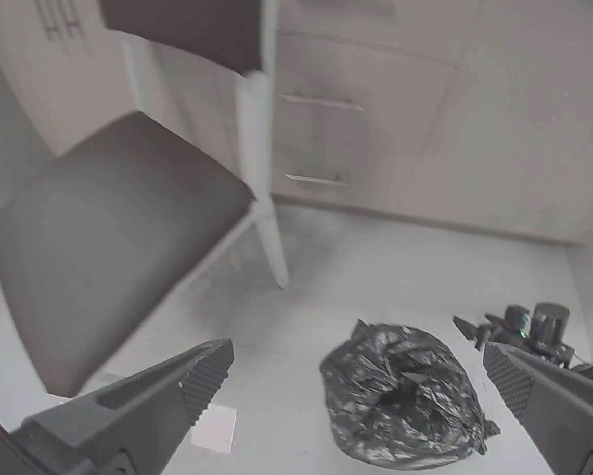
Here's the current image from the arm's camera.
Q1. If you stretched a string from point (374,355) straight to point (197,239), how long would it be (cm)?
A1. roughly 32.6 centimeters

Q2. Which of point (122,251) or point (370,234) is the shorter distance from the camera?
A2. point (122,251)

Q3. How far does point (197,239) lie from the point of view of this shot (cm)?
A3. roughly 33.8 centimeters

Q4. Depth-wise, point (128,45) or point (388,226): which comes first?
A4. point (128,45)

